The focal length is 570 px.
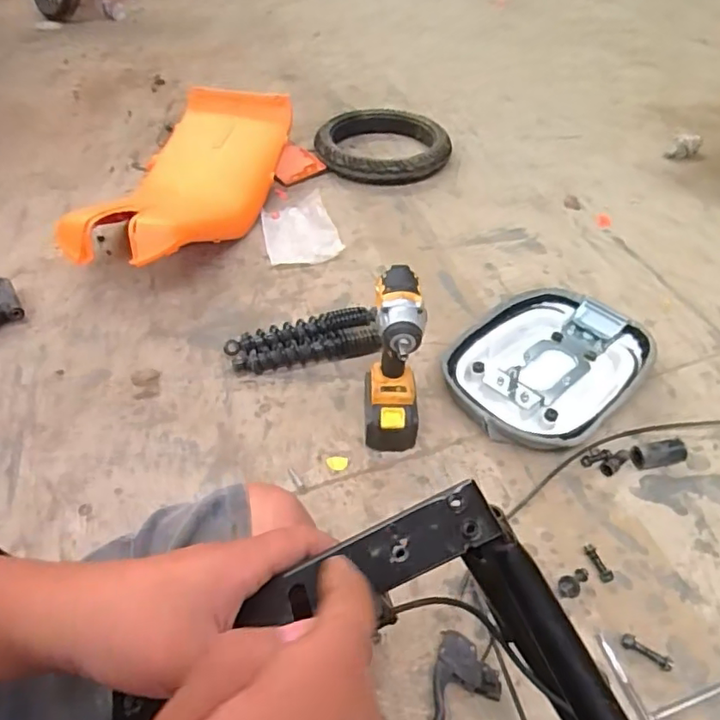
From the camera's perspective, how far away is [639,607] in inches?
27.98

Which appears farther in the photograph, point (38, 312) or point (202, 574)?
point (38, 312)

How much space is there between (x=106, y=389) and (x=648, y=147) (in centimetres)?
164.0

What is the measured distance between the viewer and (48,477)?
2.725 feet

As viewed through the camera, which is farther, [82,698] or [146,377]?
[146,377]

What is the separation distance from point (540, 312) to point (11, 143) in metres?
1.511

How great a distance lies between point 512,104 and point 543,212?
73.6 centimetres

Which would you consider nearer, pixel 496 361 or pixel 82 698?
pixel 82 698

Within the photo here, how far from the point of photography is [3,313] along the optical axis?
1.031 meters

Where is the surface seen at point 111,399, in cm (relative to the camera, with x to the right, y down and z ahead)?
(-40.8, 6.4, 94.0)

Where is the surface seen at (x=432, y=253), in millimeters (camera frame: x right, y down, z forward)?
(162, -238, 1275)

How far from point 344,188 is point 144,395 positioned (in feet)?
2.609

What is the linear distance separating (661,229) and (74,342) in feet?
4.227

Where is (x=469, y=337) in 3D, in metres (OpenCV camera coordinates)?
(0.195, -0.040, 1.018)

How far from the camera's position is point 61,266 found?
119.6 cm

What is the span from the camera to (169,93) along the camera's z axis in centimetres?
183.4

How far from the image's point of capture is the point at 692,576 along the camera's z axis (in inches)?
29.33

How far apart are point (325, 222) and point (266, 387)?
0.498 meters

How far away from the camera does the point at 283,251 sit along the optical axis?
1250 mm

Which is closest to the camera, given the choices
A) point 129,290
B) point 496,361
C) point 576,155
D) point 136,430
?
point 136,430

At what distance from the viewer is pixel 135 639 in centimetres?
26.6

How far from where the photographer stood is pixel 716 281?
120.9 cm

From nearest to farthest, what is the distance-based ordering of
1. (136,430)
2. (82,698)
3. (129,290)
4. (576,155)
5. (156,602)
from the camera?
(156,602), (82,698), (136,430), (129,290), (576,155)
